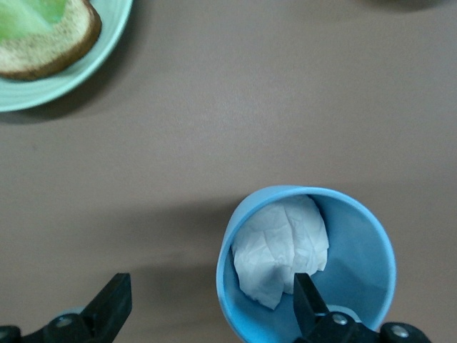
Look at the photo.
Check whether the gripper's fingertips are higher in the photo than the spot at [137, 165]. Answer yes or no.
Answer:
No.
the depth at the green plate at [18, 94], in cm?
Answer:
Approximately 20.3 centimetres.
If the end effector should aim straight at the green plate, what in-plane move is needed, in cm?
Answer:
14.7 centimetres to the left, 11.7 centimetres up.
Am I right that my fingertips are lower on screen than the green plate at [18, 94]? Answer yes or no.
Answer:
Yes.
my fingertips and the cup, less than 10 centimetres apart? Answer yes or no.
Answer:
Yes.
